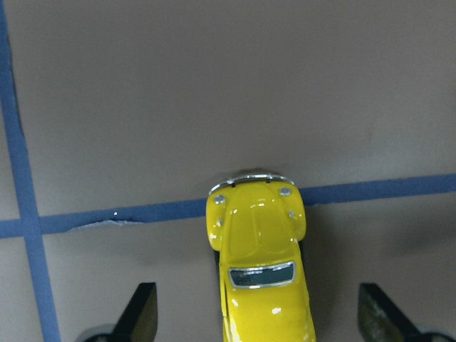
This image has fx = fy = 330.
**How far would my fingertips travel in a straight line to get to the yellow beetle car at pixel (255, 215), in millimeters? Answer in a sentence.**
The Euclidean distance from the gripper fingertips to the yellow beetle car at pixel (255, 215) is 39 millimeters.

